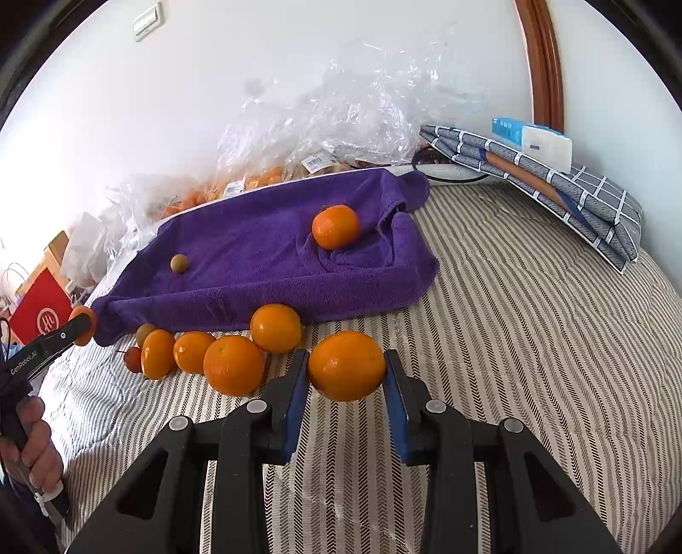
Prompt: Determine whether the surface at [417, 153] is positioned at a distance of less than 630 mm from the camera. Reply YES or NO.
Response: YES

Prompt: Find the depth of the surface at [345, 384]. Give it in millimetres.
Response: 96

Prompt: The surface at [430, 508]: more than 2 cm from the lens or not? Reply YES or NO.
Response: YES

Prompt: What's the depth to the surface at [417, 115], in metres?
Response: 0.27

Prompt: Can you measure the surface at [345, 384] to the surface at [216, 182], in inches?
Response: 19

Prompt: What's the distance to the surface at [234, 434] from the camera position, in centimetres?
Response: 6

